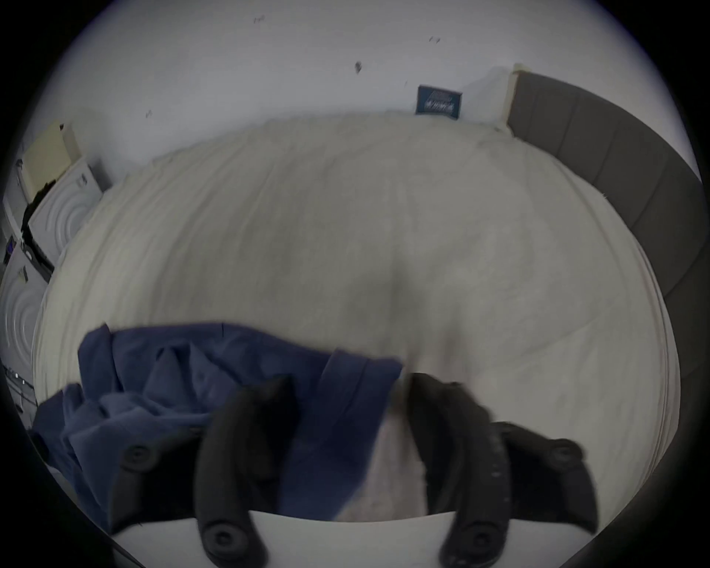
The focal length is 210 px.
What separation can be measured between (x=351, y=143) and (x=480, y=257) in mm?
261

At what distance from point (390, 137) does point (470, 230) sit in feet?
0.834

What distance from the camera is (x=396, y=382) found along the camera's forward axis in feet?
0.353

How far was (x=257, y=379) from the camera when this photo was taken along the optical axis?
108 millimetres

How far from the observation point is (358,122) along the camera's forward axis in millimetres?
390

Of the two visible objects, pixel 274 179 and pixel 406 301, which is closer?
pixel 406 301

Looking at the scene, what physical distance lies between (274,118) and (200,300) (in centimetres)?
83.4

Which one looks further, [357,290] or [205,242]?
[205,242]

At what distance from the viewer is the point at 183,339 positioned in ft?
0.390

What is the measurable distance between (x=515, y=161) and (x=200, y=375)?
514mm

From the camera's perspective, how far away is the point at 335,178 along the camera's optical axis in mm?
206

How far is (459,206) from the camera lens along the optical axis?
17.5 cm

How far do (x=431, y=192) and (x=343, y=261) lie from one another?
0.124 m

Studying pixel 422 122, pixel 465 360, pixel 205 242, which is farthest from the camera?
pixel 422 122

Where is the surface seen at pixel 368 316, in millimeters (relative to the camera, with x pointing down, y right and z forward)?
(18, 8, 119)

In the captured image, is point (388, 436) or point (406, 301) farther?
point (406, 301)

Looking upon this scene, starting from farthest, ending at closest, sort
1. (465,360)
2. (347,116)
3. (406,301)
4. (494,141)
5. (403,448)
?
1. (347,116)
2. (494,141)
3. (406,301)
4. (465,360)
5. (403,448)

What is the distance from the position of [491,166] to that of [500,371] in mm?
296

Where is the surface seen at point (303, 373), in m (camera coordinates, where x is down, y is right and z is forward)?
(0.050, -0.029, 0.110)

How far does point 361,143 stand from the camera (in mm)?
277

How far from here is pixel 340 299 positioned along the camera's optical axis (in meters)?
0.125

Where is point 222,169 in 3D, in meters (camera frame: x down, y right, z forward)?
(-0.183, -0.210, 0.256)

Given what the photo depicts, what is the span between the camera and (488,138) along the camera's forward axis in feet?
1.167
